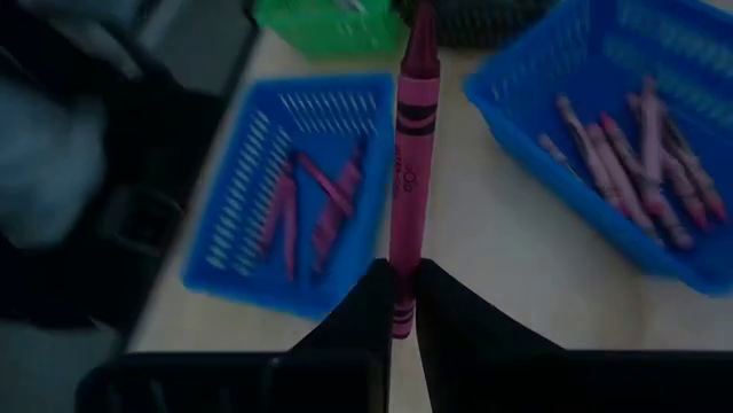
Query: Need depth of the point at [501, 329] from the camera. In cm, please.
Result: Depth: 6.5cm.
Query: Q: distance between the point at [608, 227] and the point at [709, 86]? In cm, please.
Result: The distance is about 10.0cm.
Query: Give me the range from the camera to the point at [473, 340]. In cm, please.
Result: 6.2cm.
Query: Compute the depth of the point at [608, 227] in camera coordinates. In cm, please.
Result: Maybe 18.7cm.
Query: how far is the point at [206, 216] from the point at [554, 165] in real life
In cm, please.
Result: Estimated: 20.6cm.
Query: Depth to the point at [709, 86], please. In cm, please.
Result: Looks like 20.1cm.
